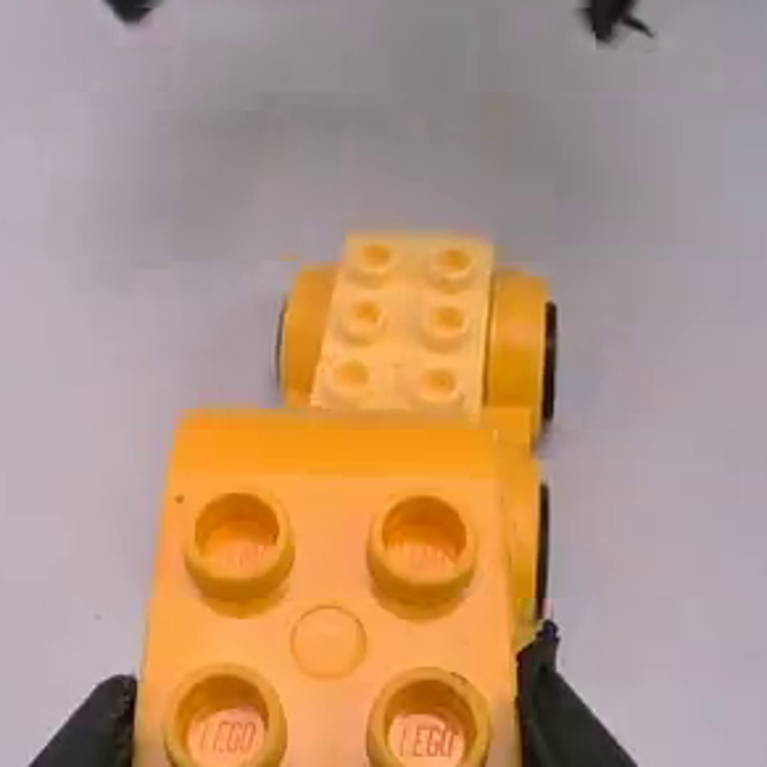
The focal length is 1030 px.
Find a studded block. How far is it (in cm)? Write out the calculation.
Pixel: (333, 625)
Edge pixels: (141, 694), (515, 694)
Span in the image = 515 - 141 = 374 px
Real span ≈ 3.2 cm
Depth = focal length * real span / span in the image = 1030 * 3.2 / 374 = 8.8 cm
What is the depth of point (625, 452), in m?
0.229
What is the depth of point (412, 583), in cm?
8.9
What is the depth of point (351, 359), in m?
0.199
